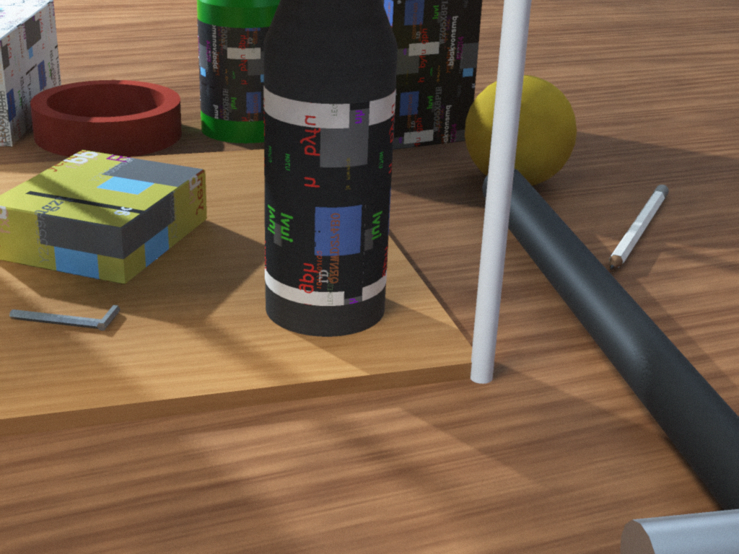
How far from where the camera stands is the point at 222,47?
67.2cm

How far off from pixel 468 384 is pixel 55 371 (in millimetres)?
167

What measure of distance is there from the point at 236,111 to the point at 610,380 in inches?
13.56

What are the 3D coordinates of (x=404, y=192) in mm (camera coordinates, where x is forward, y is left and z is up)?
(630, -21, 51)

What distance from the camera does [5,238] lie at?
0.500m

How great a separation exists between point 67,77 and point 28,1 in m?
0.090

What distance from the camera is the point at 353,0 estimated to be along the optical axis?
0.400 m

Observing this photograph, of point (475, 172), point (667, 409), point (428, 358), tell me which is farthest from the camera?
point (475, 172)

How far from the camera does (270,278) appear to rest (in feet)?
1.492

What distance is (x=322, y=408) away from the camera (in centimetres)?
41.6

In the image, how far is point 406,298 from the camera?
488 millimetres

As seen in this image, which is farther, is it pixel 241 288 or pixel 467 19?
pixel 467 19

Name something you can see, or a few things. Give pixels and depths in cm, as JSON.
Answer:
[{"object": "ball", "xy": [536, 130], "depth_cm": 60.3}, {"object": "pencil", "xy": [638, 227], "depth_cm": 57.5}]

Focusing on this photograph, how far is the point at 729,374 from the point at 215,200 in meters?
0.287

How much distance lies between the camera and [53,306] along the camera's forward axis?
468mm

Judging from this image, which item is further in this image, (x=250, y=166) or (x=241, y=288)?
(x=250, y=166)

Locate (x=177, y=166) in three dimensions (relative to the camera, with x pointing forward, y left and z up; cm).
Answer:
(55.0, 10.0, 5.8)

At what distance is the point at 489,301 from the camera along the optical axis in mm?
421
